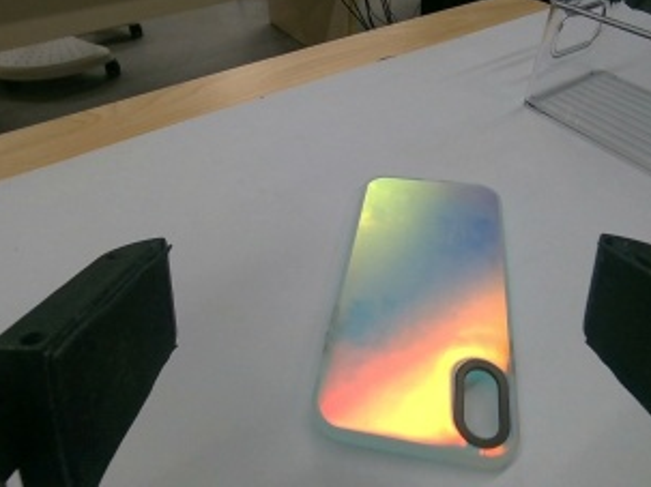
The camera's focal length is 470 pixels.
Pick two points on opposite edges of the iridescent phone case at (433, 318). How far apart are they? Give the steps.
True size ≈ 7.4 cm
Edges: (338, 302), (507, 331)
Apparent size = √((507 − 338)² + (331 − 302)²) = 171 px
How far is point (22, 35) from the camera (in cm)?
110.6
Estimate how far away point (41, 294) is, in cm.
21.8
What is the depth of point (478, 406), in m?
0.178
